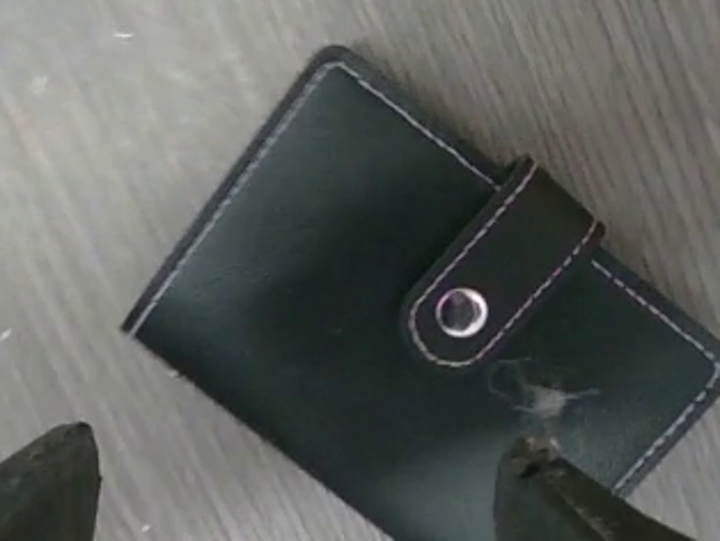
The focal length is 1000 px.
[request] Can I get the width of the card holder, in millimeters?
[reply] 103 mm
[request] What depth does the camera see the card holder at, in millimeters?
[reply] 197 mm
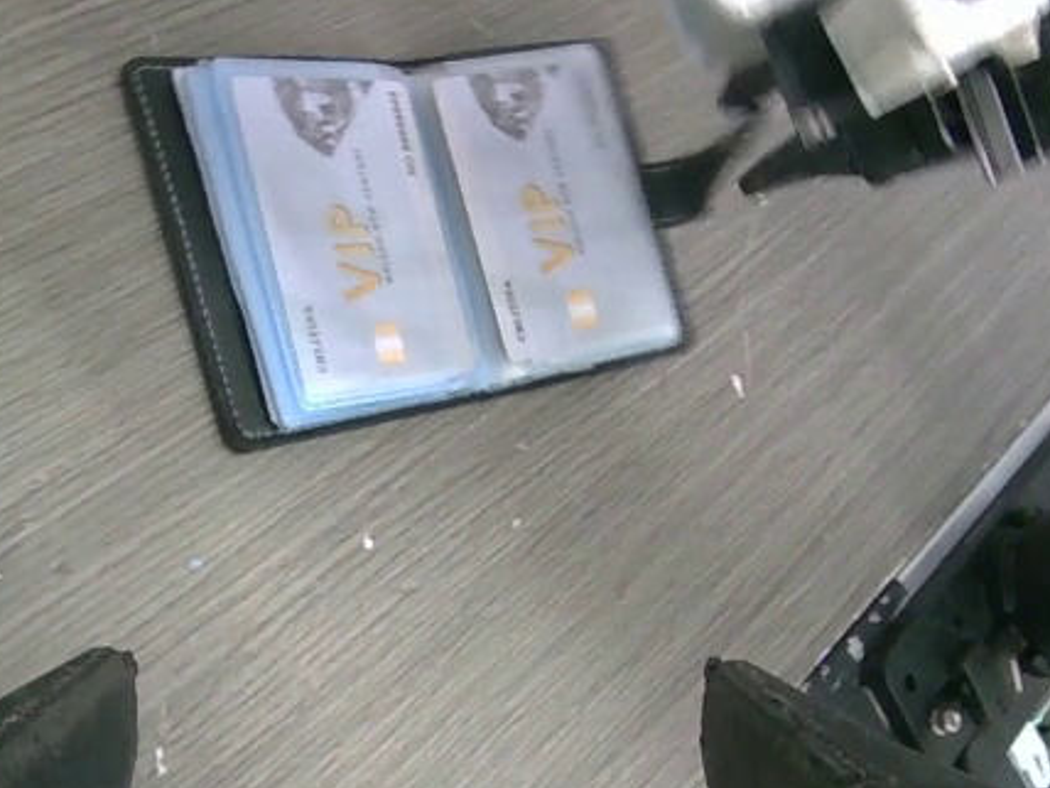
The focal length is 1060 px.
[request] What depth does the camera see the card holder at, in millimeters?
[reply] 368 mm
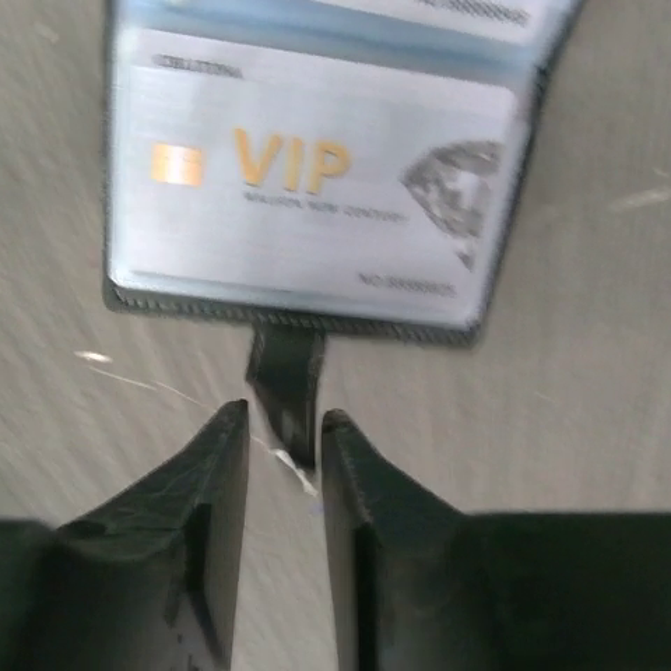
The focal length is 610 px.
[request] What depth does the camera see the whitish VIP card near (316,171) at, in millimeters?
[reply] 146 mm
